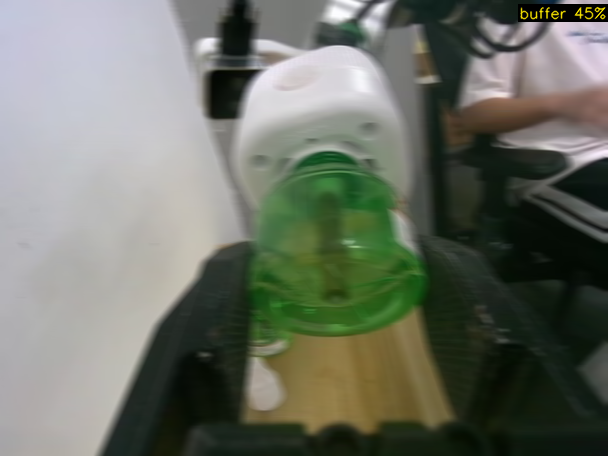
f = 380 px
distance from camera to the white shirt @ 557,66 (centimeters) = 85
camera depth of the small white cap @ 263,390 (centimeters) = 32
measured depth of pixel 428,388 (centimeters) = 31
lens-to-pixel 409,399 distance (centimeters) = 30
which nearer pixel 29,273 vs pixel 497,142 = pixel 29,273
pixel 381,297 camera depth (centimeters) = 9
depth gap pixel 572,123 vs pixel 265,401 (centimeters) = 54
